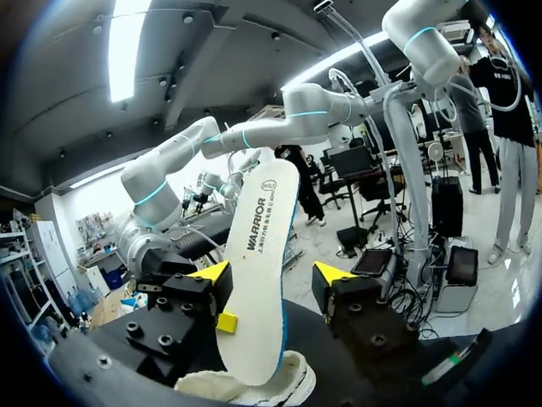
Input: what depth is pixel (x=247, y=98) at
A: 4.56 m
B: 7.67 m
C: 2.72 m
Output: A
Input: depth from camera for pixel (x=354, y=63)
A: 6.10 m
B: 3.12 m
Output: B
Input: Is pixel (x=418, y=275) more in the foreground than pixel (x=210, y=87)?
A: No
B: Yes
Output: B
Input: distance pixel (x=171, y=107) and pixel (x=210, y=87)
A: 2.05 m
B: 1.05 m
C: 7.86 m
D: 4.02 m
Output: B
